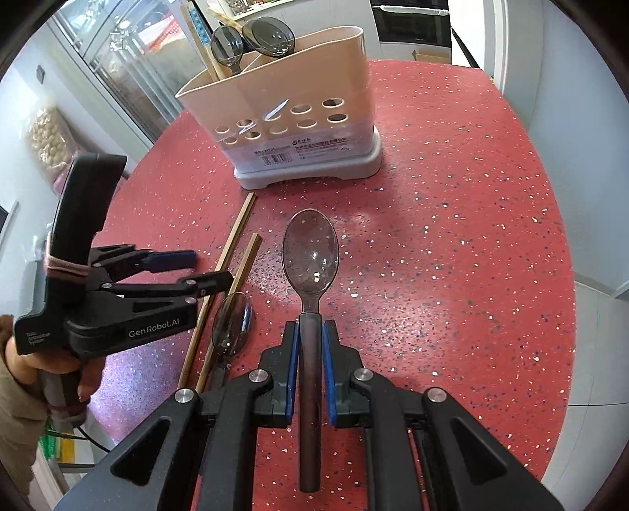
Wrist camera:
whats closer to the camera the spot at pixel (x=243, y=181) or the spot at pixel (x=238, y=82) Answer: The spot at pixel (x=238, y=82)
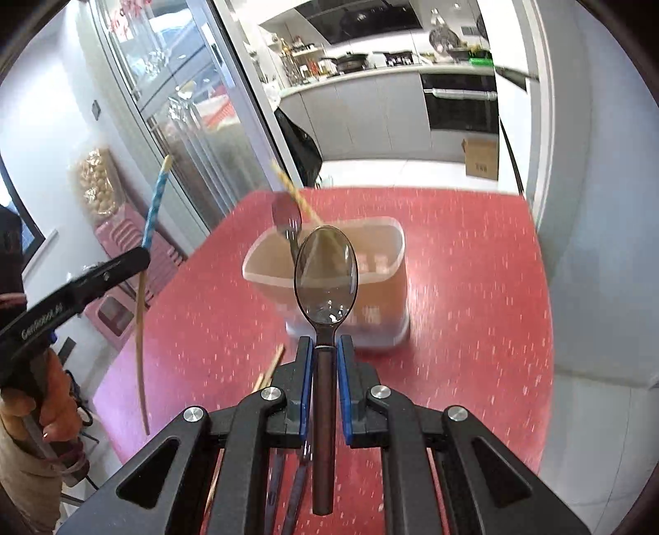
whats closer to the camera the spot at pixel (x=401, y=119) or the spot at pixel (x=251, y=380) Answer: The spot at pixel (x=251, y=380)
